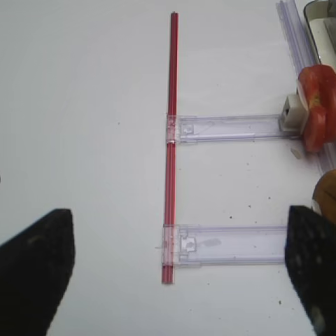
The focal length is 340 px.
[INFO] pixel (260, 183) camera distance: 362 millimetres.
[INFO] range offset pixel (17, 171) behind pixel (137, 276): 74 millimetres.
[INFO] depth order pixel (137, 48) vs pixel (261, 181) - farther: Pixel (137, 48).
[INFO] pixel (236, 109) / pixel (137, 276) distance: 224 millimetres.
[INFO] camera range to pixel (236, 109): 414 millimetres.
